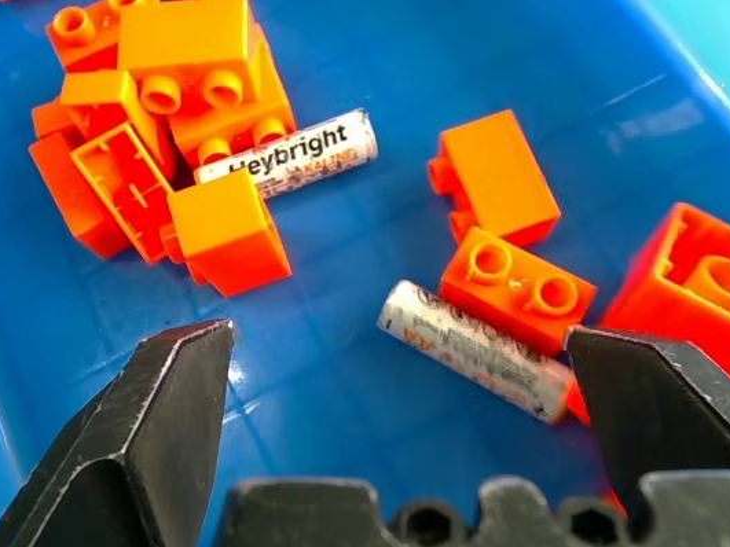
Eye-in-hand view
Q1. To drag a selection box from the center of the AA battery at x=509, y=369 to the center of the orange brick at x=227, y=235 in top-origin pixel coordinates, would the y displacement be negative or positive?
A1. negative

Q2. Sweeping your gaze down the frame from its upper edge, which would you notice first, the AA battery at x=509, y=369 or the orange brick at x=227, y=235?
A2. the orange brick

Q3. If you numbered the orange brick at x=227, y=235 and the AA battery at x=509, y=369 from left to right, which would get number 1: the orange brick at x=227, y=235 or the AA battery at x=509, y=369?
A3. the orange brick

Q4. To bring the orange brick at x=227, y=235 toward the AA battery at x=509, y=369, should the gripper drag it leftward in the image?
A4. no

